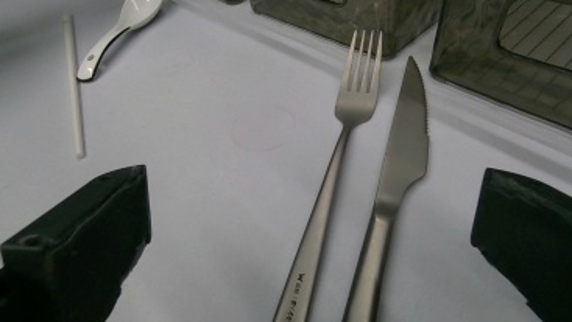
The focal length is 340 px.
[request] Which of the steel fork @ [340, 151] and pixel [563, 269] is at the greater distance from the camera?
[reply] the steel fork @ [340, 151]
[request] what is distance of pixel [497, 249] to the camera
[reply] 8 cm
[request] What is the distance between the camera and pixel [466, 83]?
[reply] 20 cm
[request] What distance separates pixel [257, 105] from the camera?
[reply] 22 cm
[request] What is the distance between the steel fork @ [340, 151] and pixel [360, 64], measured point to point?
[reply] 8 cm
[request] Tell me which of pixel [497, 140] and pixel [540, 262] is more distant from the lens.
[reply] pixel [497, 140]
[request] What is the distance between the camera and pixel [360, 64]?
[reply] 23 cm
